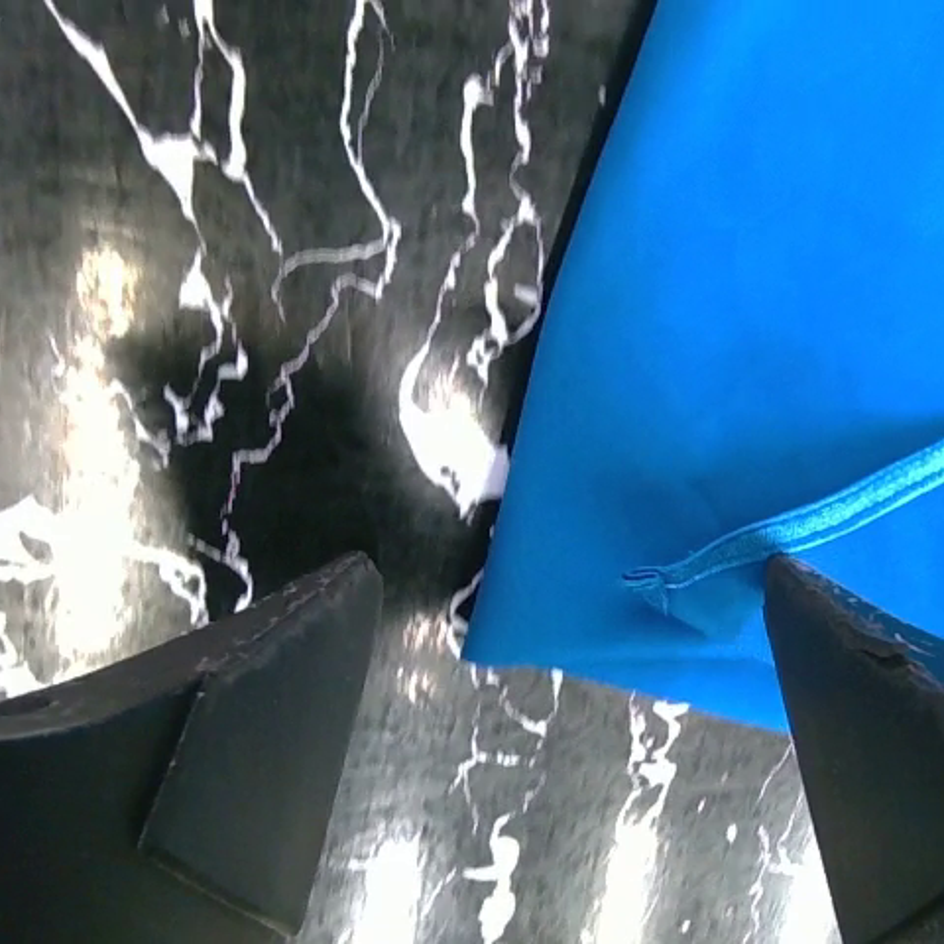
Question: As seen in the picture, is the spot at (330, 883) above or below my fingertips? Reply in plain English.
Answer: The spot at (330, 883) appears below the fingertips in the picture.

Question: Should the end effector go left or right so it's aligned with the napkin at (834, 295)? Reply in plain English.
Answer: right

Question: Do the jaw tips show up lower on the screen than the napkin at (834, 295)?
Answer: Yes.

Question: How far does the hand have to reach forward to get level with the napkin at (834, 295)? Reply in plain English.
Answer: 0.056 m in the pointing direction.

